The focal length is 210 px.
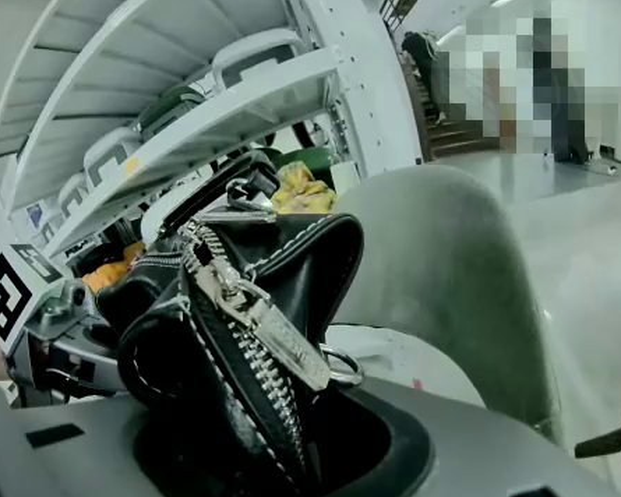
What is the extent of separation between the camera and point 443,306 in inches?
10.98

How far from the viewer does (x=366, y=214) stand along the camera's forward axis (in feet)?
1.09

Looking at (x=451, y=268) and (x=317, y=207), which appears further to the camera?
(x=317, y=207)

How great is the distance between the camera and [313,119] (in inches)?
36.34

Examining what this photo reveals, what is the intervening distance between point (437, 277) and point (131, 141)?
1089 millimetres

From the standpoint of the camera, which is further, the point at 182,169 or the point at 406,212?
the point at 182,169

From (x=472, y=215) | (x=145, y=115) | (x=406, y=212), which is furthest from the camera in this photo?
(x=145, y=115)

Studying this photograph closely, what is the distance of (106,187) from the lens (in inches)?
18.58

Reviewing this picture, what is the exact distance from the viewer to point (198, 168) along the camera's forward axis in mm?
990

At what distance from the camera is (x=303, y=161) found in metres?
0.62

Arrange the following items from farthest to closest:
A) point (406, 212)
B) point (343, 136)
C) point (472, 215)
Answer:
point (343, 136)
point (406, 212)
point (472, 215)

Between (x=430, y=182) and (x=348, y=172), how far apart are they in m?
0.29

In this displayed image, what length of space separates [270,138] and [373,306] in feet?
3.21

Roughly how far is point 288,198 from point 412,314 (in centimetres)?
42.6

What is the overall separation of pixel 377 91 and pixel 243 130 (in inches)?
24.75

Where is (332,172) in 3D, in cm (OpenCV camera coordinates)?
(6.0, -19.7, 53.4)

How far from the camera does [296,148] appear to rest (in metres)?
1.05

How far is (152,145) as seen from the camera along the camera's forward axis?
0.43m

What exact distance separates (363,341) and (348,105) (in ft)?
1.54

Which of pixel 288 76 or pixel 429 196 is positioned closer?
pixel 429 196

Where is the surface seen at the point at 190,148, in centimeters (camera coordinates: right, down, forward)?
(-42.2, -36.9, 65.1)

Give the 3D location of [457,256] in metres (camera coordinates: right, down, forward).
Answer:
(0.186, 0.007, 0.243)

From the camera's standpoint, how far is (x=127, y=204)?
41.89 inches
